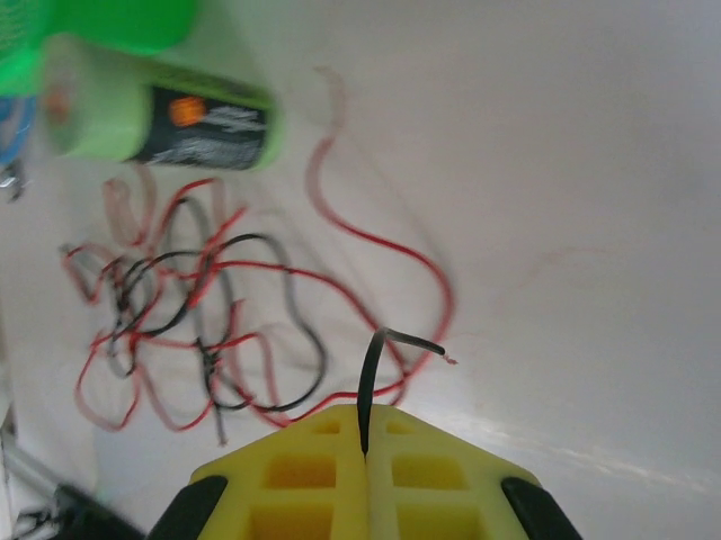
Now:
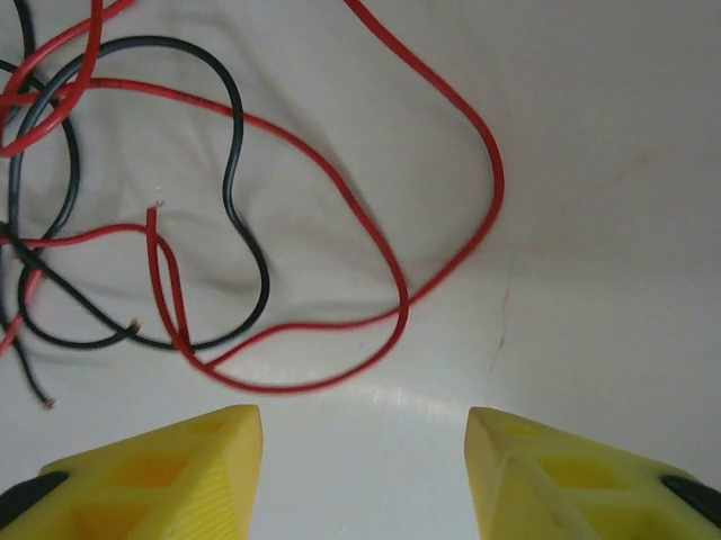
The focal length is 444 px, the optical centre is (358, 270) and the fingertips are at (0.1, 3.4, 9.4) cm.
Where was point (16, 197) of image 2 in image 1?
[201, 324]
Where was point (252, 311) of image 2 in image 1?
[316, 381]
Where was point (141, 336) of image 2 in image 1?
[254, 404]
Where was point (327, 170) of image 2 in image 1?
[348, 296]
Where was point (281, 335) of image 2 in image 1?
[337, 401]
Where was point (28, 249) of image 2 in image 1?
[208, 353]
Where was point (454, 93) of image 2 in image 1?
[411, 252]
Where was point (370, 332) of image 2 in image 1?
[387, 396]
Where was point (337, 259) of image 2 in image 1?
[362, 347]
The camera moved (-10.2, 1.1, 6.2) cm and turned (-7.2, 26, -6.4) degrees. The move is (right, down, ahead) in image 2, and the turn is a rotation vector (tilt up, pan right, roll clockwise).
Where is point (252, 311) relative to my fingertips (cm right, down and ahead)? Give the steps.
Match in image 1: (316, 381)
Lens distortion: small
Corrected for the turn = (316, 381) rotated by (7.2, -26, 6.4) degrees = (80, 317)
Parallax in x = 80 - 252 = -172 px
Pixels from centre = 80 - 358 = -278 px
Depth = (focal length * move right - pixels from centre * move ahead) / parallax = (444 * (-10.2) - (-278) * 6.2) / (-172) = (-4528.8 - (-1723.6)) / (-172) = -2805.2 / (-172) = 16.3 cm
Right of the camera = (x - centre x) * depth / focal length = (252 - 358) * 16.3 / 444 = -3.9 cm
Down from the camera = (y - centre y) * depth / focal length = (311 - 270) * 16.3 / 444 = 1.5 cm
From the fingertips = (right, down, depth) - fingertips = (-3.9, 1.5, 16.3) - (0.1, 3.4, 9.4) = (-4.0, -1.9, 6.9) cm
Would the fingertips close on that exact spot? no
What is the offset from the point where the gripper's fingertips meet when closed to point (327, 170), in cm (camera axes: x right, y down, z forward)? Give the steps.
Match in image 1: (348, 296)
Lens distortion: small
Corrected for the turn = (348, 296) rotated by (7.2, -26, 6.4) degrees = (129, 225)
Parallax in x = 129 - 327 = -198 px
Pixels from centre = 129 - 358 = -229 px
Depth = (focal length * move right - pixels from centre * move ahead) / parallax = (444 * (-10.2) - (-229) * 6.2) / (-198) = (-4528.8 - (-1419.8)) / (-198) = -3109 / (-198) = 15.7 cm
Right of the camera = (x - centre x) * depth / focal length = (327 - 358) * 15.7 / 444 = -1.1 cm
Down from the camera = (y - centre y) * depth / focal length = (170 - 270) * 15.7 / 444 = -3.5 cm
From the fingertips = (right, down, depth) - fingertips = (-1.1, -3.5, 15.7) - (0.1, 3.4, 9.4) = (-1.2, -6.9, 6.3) cm
Would the fingertips close on that exact spot? no
